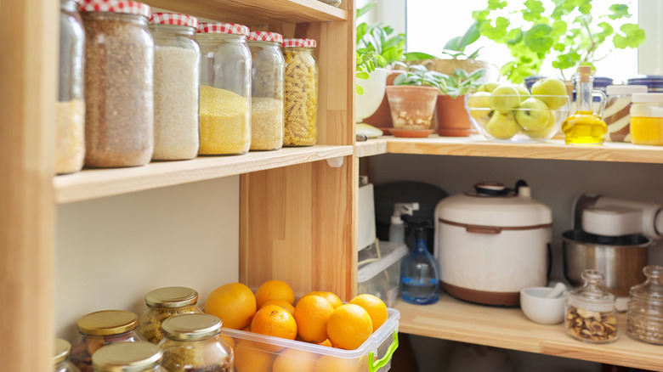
> The glass jar of nuts at 592,311 — how wide is it in reality?
A: 0.2 m
B: 0.1 m
B: 0.1 m
> Before I go further, how long is the glass bowl of apples at 518,110?
A: 0.8 m
B: 0.2 m
C: 0.4 m
B: 0.2 m
> What's the biggest dimension of the glass jar at 175,86?
A: 0.2 m
B: 0.4 m
C: 0.1 m
A: 0.2 m
> Hey, which is nearer the camera, the glass jar at 175,86 or the glass bowl of apples at 518,110?
A: the glass jar
B: the glass bowl of apples
A: the glass jar
> What depth does the camera see the olive oil bottle at 585,114 at?
A: 1.0 m
B: 0.5 m
C: 2.0 m
C: 2.0 m
> Distance of the glass jar of nuts at 592,311 from the lens?
A: 2.0 m
B: 3.2 m
C: 5.2 m
D: 8.5 m
A: 2.0 m
